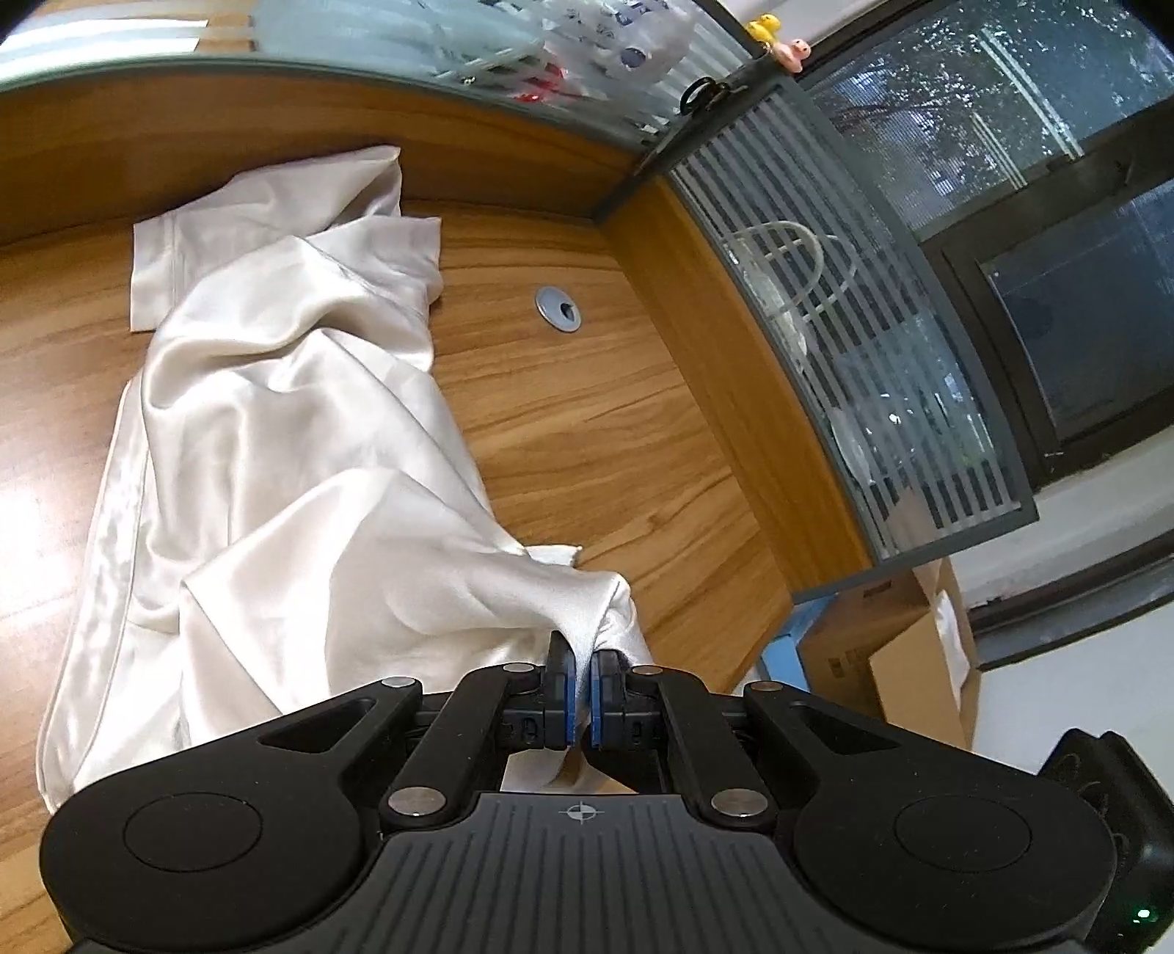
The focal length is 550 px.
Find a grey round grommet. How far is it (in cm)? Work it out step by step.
Pixel: (556, 306)
Endpoints: (538, 289), (578, 329)
Span in the image = sqrt((578 - 538)^2 + (329 - 289)^2) = 57 px
Physical span: about 6.1 cm
Depth = focal length * physical span / span in the image = 550 * 6.1 / 57 = 58.9 cm
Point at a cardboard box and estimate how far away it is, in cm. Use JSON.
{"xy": [890, 650], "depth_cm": 58.6}
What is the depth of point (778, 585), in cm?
67.4
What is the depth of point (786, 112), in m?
0.48
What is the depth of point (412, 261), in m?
0.41
